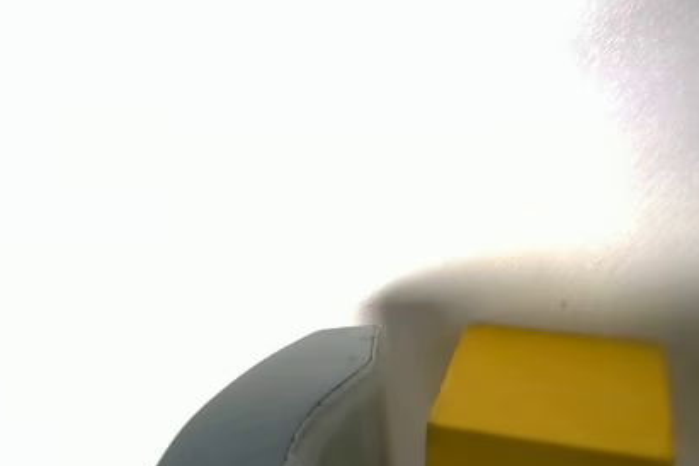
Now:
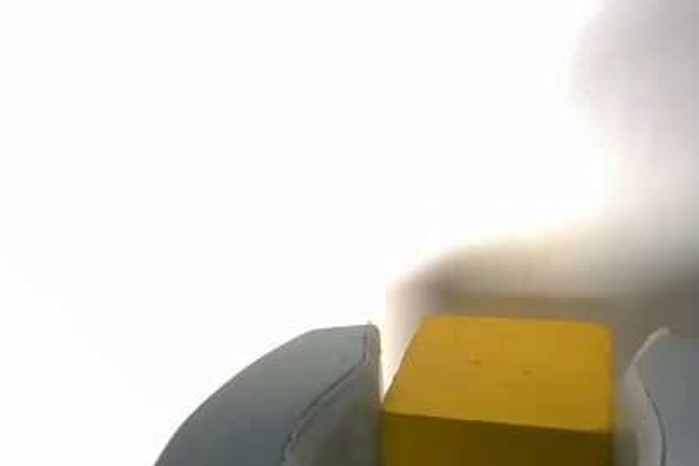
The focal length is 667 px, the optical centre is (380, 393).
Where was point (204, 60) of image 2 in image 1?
[186, 66]
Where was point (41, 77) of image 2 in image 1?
[10, 89]
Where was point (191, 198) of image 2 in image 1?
[179, 222]
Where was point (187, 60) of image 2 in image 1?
[167, 67]
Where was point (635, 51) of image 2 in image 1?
[698, 44]
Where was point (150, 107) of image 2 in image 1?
[129, 122]
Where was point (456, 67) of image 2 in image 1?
[477, 68]
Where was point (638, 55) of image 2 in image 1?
out of view
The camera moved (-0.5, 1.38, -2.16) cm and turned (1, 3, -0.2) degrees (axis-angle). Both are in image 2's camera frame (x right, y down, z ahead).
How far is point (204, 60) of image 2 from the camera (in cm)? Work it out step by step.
In image 1: (186, 66)
Lens distortion: small
Corrected for the turn = (186, 66) rotated by (-1, -3, 0.2) degrees = (150, 74)
Disparity in x = 150 - 204 = -54 px
Pixels from centre = 150 - 380 = -230 px
Depth = (focal length * move right - pixels from centre * move ahead) / disparity = (667 * (-0.5) - (-230) * (-2.16)) / (-54) = (-333.5 - 496.8) / (-54) = -830.3 / (-54) = 15.4 cm
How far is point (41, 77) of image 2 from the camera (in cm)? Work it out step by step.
In image 1: (10, 89)
Lens distortion: small
Corrected for the turn = (10, 89) rotated by (-1, -3, 0.2) degrees = (-33, 92)
Disparity in x = -33 - 41 = -74 px
Pixels from centre = -33 - 380 = -413 px
Depth = (focal length * move right - pixels from centre * move ahead) / disparity = (667 * (-0.5) - (-413) * (-2.16)) / (-74) = (-333.5 - 892.08) / (-74) = -1225.58 / (-74) = 16.6 cm
